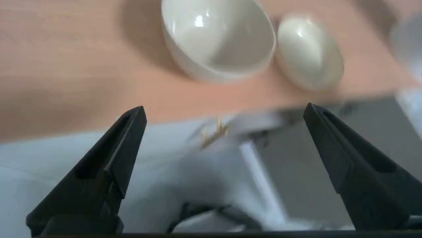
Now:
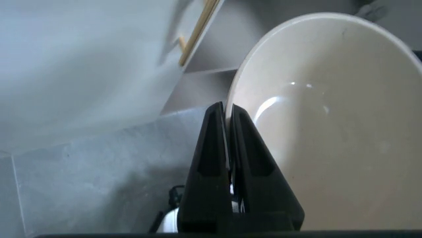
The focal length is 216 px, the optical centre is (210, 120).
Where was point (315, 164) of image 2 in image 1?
out of view
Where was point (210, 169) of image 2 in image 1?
on the gripper
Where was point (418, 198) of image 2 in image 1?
out of view
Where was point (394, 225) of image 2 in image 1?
out of view
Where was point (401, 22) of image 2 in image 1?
[369, 121]
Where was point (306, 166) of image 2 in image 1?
out of view
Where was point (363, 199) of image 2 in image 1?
out of view
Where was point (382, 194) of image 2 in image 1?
out of view
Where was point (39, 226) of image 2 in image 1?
out of view
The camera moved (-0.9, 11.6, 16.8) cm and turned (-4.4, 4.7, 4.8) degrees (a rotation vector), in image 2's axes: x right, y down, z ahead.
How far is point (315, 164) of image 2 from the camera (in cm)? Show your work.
Same point in image 1: out of view, so can't triangulate
Estimated depth ~ 16.4 cm
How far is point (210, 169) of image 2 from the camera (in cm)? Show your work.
Same point in image 1: it moves with the camera, so can't triangulate
Estimated depth ~ 7.8 cm
